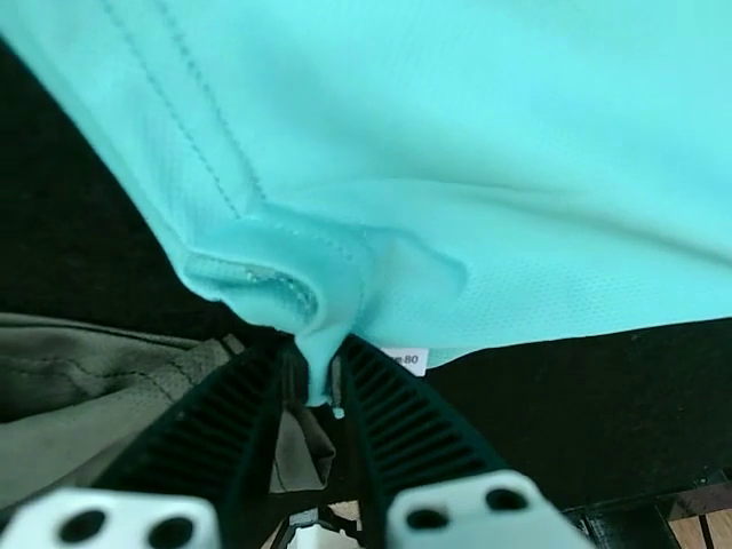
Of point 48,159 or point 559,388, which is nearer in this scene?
point 48,159

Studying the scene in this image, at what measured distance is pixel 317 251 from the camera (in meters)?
0.118

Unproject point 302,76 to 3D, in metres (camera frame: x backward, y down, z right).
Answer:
(-0.101, -0.037, -0.010)

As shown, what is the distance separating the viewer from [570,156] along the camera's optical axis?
11.3 cm

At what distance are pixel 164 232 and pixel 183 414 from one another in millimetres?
40

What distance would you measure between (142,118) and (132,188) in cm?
1.5

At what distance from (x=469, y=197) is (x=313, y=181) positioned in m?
0.036

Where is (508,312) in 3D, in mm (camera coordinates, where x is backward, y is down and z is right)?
(-135, 12, 40)

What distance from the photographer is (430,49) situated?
0.099 meters

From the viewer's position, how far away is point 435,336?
13.6 cm

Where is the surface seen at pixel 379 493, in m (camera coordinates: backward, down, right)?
(-0.081, 0.035, 0.004)

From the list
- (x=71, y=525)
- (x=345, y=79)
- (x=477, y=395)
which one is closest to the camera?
(x=71, y=525)

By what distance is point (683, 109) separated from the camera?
11.1 centimetres

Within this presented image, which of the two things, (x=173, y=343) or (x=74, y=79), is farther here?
(x=173, y=343)

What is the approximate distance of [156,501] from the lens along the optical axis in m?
0.072

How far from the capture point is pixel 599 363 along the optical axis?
0.529ft

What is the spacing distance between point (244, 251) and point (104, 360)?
0.055 meters

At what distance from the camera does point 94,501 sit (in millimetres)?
72

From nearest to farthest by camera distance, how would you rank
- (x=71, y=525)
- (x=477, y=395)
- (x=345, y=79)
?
(x=71, y=525) < (x=345, y=79) < (x=477, y=395)

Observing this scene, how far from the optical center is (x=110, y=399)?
0.135 m

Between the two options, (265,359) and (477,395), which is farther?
(477,395)

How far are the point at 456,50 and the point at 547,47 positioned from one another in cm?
1.8

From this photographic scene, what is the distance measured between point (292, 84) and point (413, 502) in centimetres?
7.7
